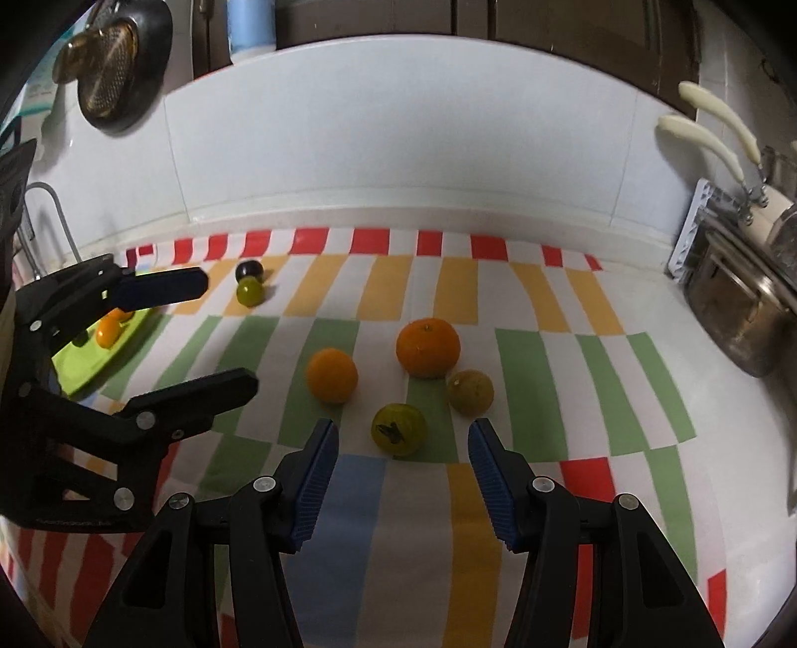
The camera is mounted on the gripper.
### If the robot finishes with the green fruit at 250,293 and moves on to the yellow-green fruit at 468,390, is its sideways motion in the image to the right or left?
right

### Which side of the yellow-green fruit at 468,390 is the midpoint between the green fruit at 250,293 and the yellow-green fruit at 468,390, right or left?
left

